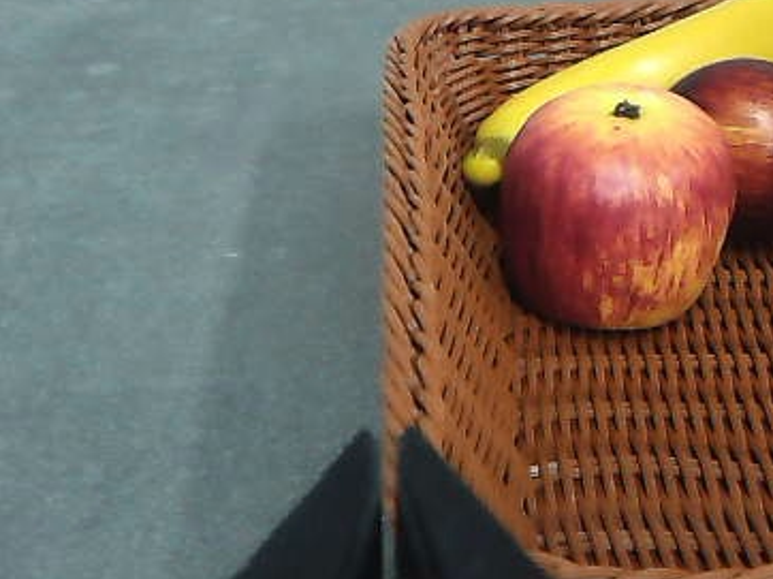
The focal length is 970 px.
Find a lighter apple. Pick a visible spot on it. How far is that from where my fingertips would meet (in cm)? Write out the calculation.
Where the fingertips would meet: pixel (397, 458), depth ≈ 12.3 cm
Lighter apple: pixel (618, 171), depth ≈ 27.2 cm
Forward = object depth - fingertip depth = 27.2 - 12.3 = 14.9 cm
Right of the fingertips ≈ 6.3 cm
Down from the fingertips ≈ -4.5 cm
Straight-line distance = sqrt(forward^2 + right^2 + down^2) = sqrt(14.9^2 + 6.3^2 + (-4.5)^2) = 16.8 cm
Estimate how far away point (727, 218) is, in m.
0.287
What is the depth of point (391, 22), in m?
0.559
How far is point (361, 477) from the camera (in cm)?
10.6
